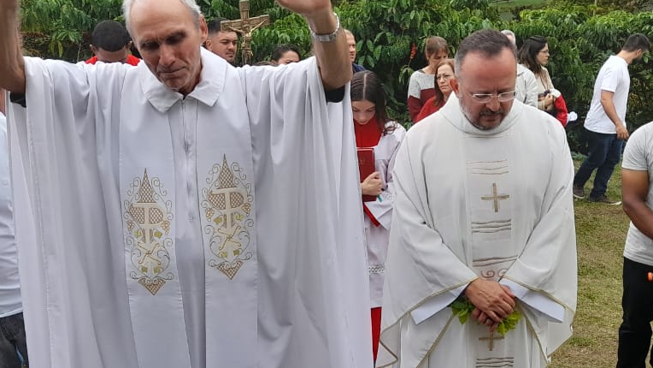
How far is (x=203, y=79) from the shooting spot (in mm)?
2674

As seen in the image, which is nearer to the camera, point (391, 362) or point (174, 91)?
point (174, 91)

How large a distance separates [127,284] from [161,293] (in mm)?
137

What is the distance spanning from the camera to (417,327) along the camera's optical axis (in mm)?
3137

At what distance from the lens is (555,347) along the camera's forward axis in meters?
3.27

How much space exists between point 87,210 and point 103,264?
22cm

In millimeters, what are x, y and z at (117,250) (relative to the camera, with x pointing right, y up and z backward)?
(-801, -254, -2769)

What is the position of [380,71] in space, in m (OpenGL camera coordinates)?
(0.72, 1.50, -9.92)

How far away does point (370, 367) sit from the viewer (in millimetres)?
2808

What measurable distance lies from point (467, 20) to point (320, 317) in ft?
27.6

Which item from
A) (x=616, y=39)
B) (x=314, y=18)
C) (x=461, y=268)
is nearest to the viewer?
(x=314, y=18)

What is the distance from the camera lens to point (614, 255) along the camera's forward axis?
7845mm

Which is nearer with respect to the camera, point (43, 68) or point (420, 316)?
point (43, 68)

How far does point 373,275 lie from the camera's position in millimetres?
4533

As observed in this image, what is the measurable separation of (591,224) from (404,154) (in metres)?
6.21

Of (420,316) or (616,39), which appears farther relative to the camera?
(616,39)

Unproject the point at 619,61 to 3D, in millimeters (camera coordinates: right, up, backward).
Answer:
(3544, 1483, -9167)

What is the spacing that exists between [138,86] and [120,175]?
1.11ft

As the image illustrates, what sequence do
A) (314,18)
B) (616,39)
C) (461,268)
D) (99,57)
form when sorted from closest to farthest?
(314,18)
(461,268)
(99,57)
(616,39)

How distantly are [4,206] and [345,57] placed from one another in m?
1.57

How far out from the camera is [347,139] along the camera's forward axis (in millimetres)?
2692

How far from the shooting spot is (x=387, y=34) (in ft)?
31.7

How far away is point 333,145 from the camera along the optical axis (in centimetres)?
263
